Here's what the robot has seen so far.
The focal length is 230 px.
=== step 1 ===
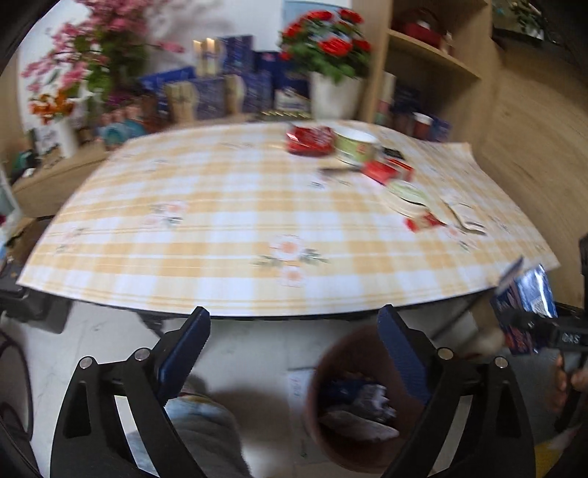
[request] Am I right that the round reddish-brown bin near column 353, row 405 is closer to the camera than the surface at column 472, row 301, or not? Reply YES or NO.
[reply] YES
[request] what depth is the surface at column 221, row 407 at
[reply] 0.322 metres
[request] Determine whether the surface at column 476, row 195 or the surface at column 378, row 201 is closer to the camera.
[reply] the surface at column 378, row 201
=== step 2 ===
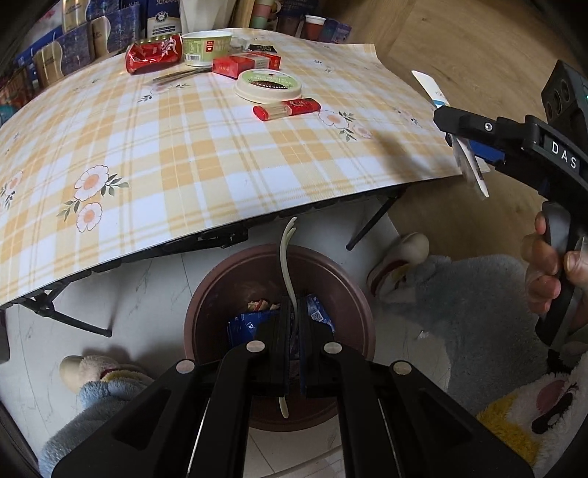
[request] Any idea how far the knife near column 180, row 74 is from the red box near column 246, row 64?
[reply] 0.102 metres
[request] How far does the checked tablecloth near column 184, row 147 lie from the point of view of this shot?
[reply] 0.168 metres
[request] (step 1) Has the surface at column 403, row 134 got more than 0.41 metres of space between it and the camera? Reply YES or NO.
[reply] YES
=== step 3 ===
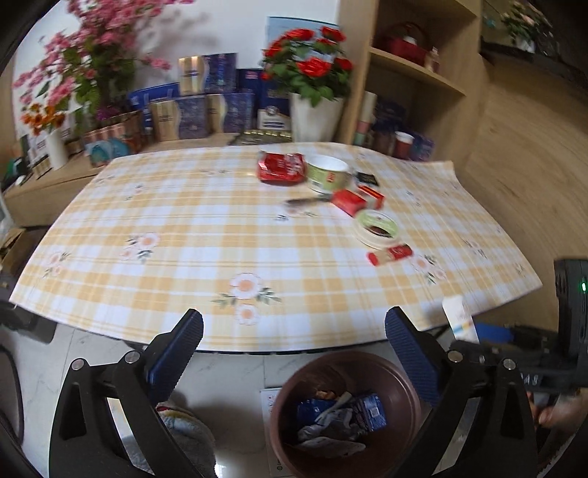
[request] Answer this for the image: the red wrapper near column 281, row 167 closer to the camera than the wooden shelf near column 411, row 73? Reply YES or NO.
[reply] YES
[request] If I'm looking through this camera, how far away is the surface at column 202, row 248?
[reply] 0.296 metres
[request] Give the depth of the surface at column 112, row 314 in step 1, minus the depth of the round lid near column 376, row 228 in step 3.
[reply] 0.281 metres
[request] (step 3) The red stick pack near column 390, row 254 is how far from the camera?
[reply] 0.318 metres
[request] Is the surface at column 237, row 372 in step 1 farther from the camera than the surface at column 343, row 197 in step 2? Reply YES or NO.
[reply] YES
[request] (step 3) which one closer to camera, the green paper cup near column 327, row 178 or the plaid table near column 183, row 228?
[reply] the plaid table
